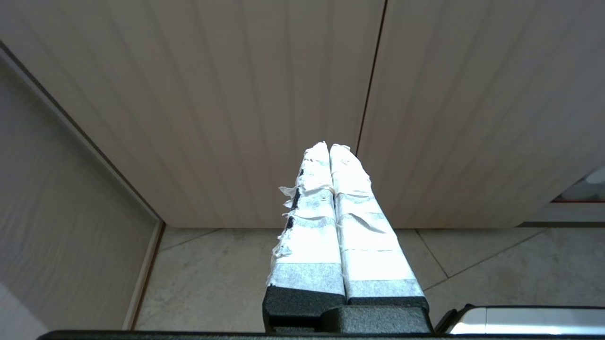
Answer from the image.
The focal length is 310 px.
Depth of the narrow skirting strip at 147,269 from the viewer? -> The narrow skirting strip at 147,269 sits about 28.1 inches away.
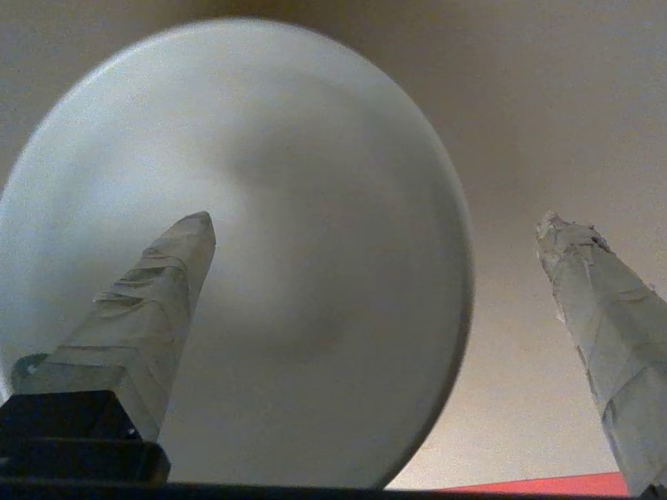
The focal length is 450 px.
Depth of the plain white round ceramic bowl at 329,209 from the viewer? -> The plain white round ceramic bowl at 329,209 sits about 5.5 inches away.
